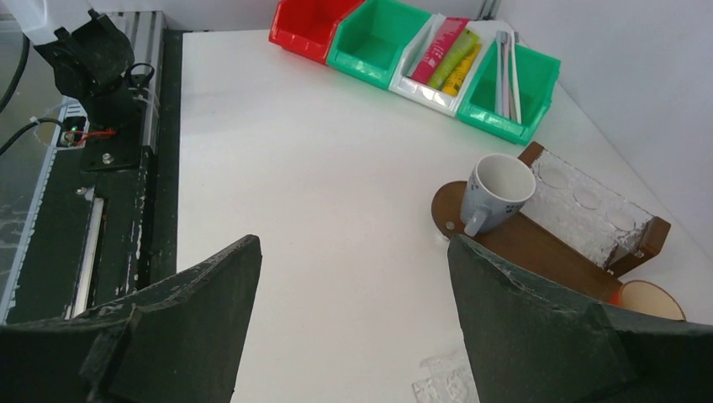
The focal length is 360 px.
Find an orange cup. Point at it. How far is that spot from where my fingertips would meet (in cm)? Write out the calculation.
Where the fingertips would meet: at (355, 242), depth ≈ 14.9 cm
Orange cup: at (640, 295), depth ≈ 37.5 cm
Ahead = object depth - fingertip depth = 37.5 - 14.9 = 22.6 cm
Right of the fingertips ≈ 29.6 cm
Down from the fingertips ≈ 8.2 cm
Straight-line distance = √(ahead² + right² + down²) = √(22.6² + 29.6² + 8.2²) = 38.1 cm
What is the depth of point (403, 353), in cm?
38.9
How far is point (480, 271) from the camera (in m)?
0.111
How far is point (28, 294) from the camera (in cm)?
38.0
